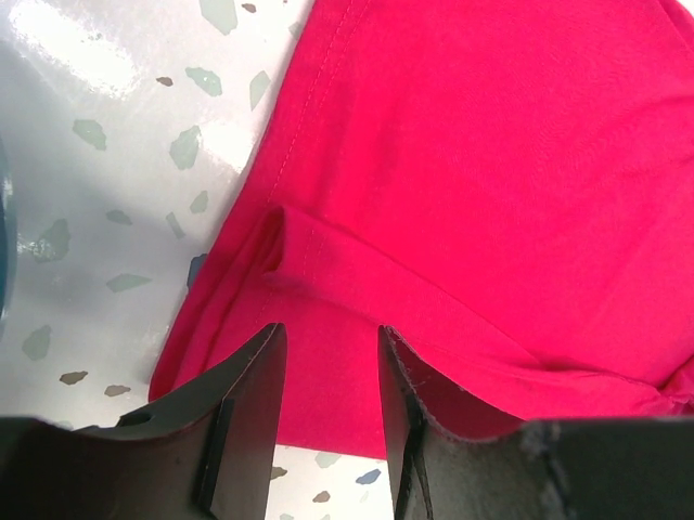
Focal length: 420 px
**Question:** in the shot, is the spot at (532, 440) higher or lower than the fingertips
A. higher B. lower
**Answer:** B

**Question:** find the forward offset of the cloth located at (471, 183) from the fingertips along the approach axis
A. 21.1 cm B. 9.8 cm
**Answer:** B

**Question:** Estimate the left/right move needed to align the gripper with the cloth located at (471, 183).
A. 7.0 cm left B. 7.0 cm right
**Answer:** B

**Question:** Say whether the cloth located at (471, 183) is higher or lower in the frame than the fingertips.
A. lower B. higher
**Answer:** B

